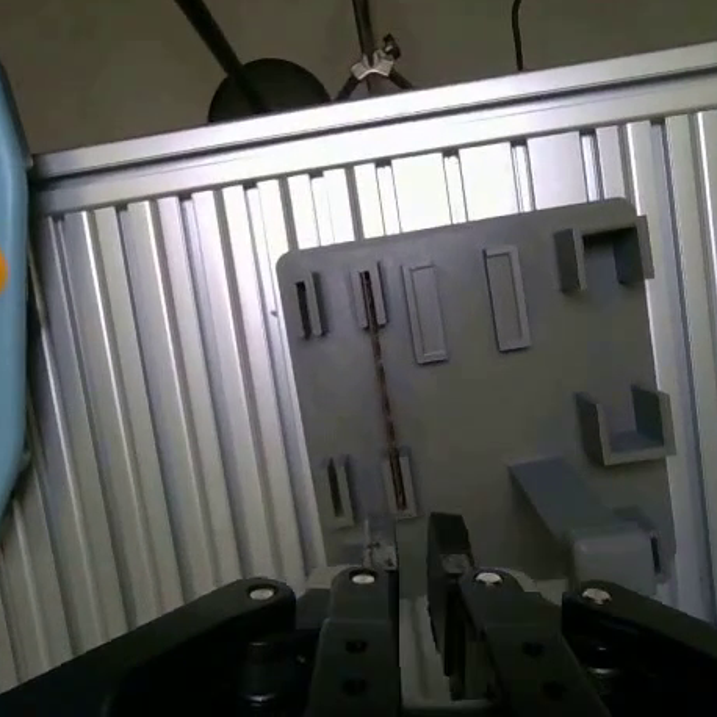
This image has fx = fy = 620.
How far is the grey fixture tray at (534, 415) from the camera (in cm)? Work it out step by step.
Physical span ≈ 19.9 cm
Edges: (307, 446), (658, 392)
Span in the image = sqrt((658 - 307)^2 + (446 - 392)^2) = 355 px
Distance = focal length * physical span / span in the image = 620 * 19.9 / 355 = 34.8 cm
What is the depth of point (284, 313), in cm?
36.5
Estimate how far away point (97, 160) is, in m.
0.368
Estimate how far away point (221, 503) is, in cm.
38.2
